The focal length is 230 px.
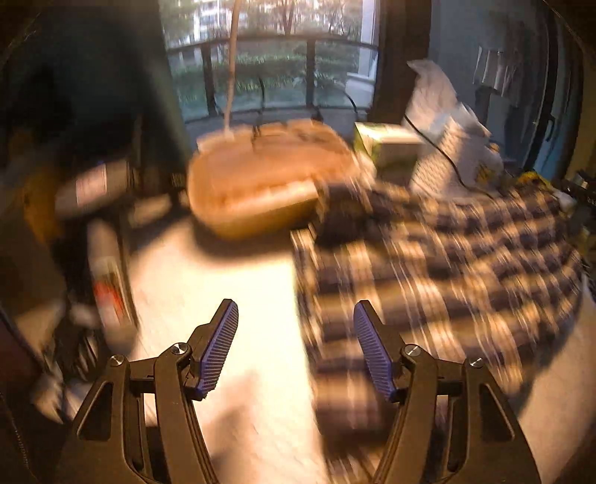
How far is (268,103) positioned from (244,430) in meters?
1.957

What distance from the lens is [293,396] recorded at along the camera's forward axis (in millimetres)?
129

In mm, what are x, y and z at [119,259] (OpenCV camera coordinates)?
(-142, 11, 144)

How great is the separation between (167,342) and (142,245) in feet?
0.417

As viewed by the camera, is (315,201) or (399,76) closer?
(315,201)

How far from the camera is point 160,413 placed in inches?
1.67

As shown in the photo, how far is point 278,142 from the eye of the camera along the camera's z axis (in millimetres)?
231

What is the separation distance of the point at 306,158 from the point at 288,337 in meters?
0.171

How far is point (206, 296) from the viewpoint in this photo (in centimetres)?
18.2

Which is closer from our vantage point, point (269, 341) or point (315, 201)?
point (269, 341)

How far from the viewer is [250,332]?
0.162 metres

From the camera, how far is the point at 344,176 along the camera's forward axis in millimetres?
211

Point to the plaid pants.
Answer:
(440, 268)

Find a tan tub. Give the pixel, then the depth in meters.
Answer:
(268,179), 0.215 meters

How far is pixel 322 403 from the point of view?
4.71 inches

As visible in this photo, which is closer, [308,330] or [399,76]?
[308,330]

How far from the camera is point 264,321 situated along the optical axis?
6.66 inches

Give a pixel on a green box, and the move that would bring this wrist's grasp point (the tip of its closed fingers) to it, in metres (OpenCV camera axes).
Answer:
(387,145), offset (0.091, -0.134, 0.068)

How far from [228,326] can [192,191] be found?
0.504 feet

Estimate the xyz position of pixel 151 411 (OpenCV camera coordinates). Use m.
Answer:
(-0.102, 0.118, 0.106)
